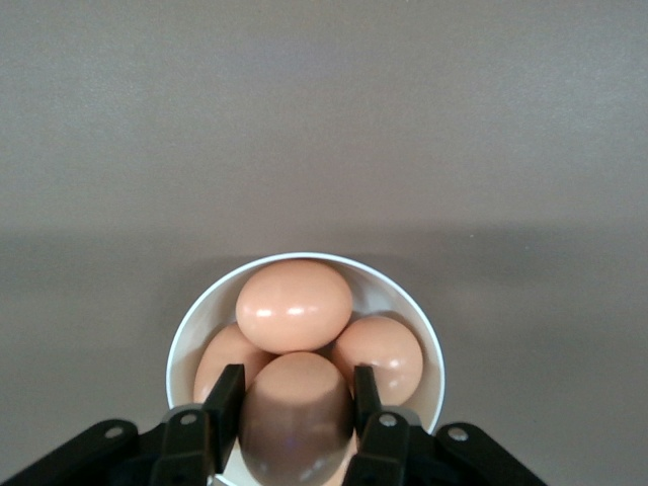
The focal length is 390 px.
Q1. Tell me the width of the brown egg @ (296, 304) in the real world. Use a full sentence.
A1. The breadth of the brown egg @ (296, 304) is about 50 mm.

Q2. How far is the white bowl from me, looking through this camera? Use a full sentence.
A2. The distance between the lens and the white bowl is 187 mm.

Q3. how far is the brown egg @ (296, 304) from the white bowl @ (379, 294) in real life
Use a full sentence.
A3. The brown egg @ (296, 304) lies at a distance from the white bowl @ (379, 294) of about 46 mm.

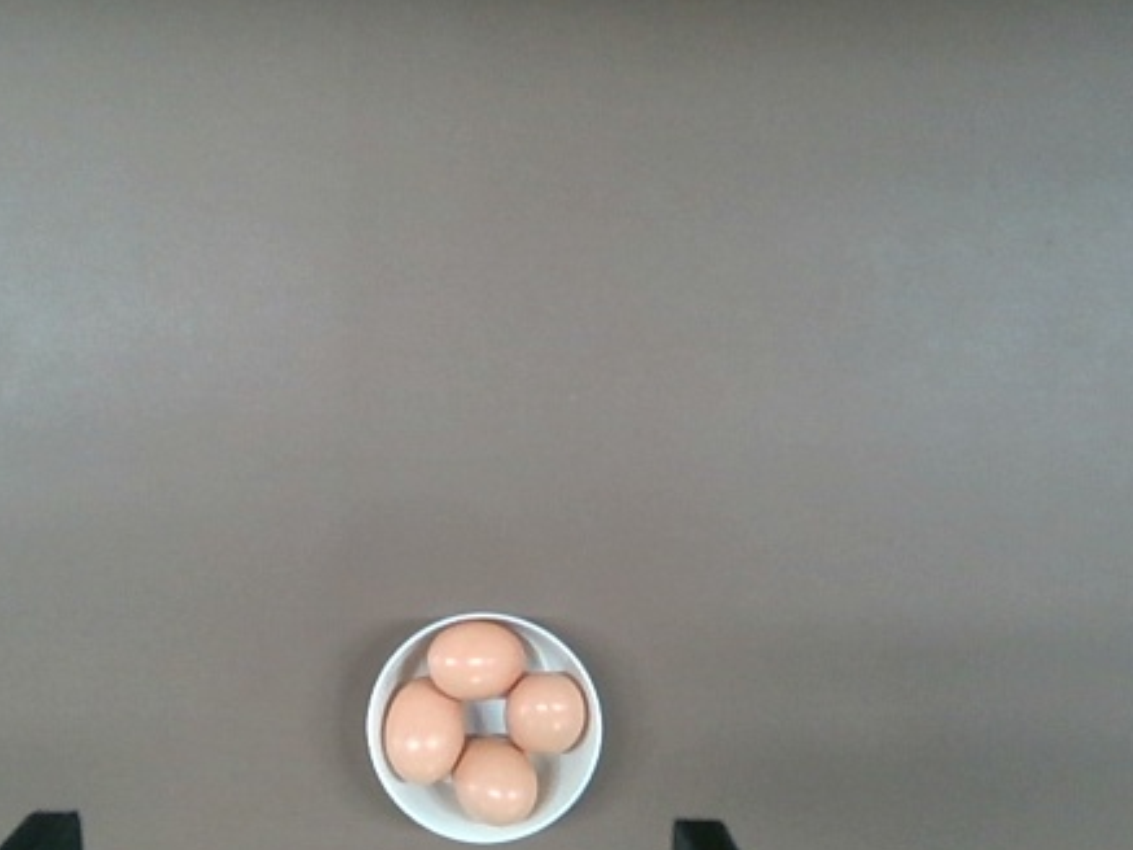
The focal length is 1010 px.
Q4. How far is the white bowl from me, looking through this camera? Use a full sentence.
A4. The distance between the lens and the white bowl is 517 mm.

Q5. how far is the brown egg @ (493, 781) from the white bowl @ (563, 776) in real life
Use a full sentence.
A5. The brown egg @ (493, 781) lies at a distance from the white bowl @ (563, 776) of about 40 mm.

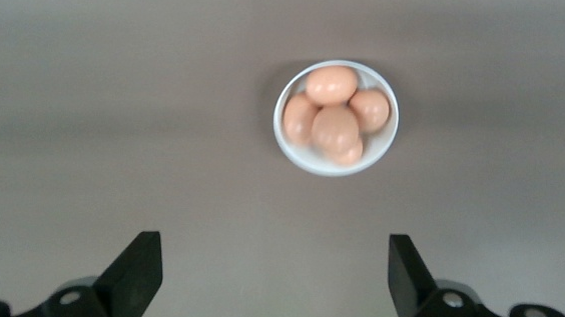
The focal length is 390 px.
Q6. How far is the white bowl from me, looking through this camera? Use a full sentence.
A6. The distance between the lens and the white bowl is 393 mm.

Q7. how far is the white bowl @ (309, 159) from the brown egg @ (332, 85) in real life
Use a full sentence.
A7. The white bowl @ (309, 159) lies at a distance from the brown egg @ (332, 85) of about 84 mm.

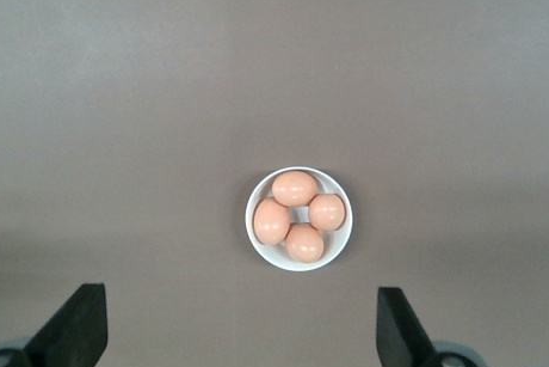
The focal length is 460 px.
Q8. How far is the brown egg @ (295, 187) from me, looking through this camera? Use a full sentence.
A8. The distance between the lens and the brown egg @ (295, 187) is 515 mm.

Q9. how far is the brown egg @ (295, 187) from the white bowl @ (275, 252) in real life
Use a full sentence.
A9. The brown egg @ (295, 187) lies at a distance from the white bowl @ (275, 252) of about 81 mm.

